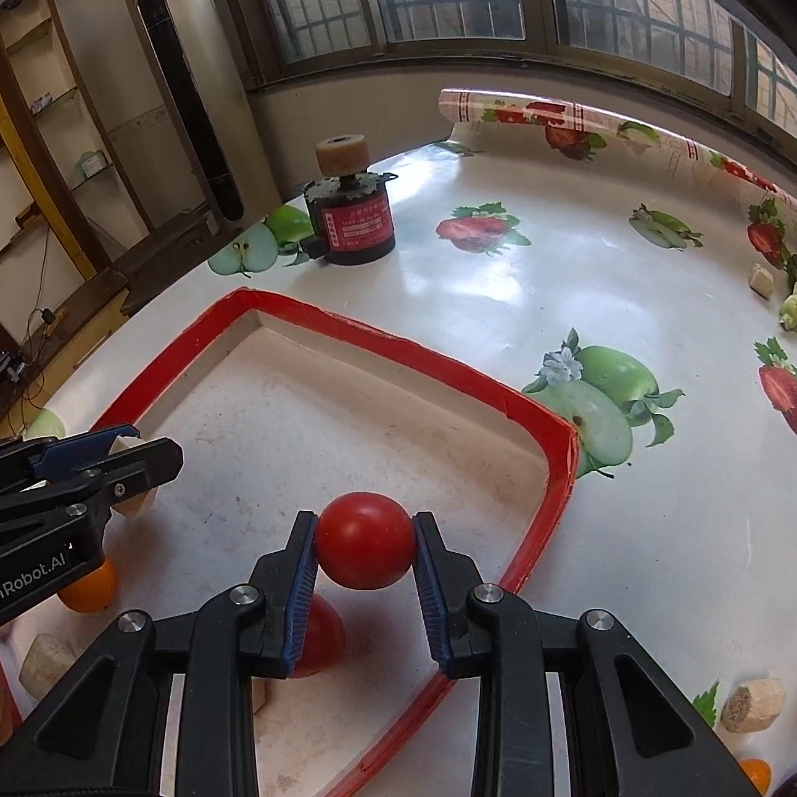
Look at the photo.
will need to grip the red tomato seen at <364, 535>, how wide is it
About 1.1 in.
